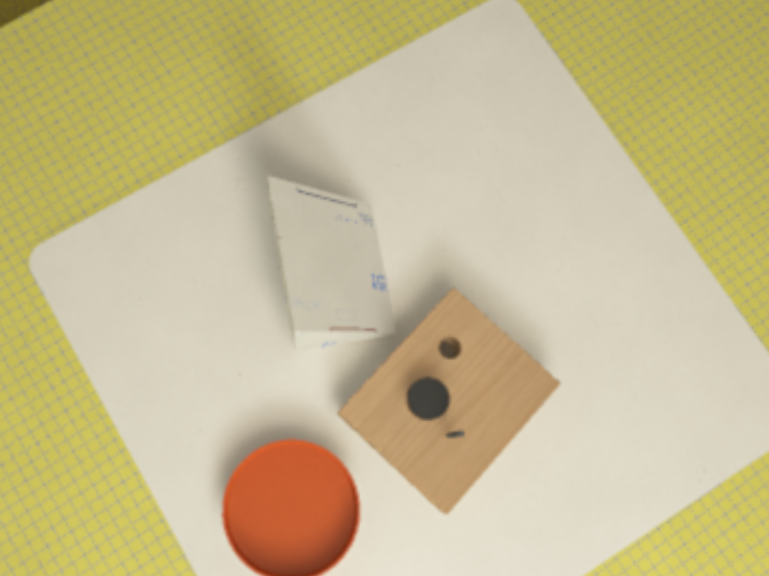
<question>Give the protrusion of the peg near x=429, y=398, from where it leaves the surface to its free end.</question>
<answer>about 1.0 centimeters</answer>
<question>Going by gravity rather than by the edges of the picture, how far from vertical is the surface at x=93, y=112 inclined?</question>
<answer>about 90 deg</answer>
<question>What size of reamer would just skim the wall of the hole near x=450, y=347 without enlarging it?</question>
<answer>about 1.7 centimeters</answer>
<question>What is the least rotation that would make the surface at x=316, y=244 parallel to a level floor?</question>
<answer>about 51 deg</answer>
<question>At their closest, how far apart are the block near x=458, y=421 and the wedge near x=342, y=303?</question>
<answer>about 0.7 centimeters</answer>
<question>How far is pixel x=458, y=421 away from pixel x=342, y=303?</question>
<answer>about 12.1 centimeters</answer>
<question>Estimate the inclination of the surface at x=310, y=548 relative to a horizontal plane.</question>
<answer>about 0 deg</answer>
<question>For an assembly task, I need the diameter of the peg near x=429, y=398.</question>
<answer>about 3.1 centimeters</answer>
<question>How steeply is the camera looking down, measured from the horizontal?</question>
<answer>about 76 deg</answer>
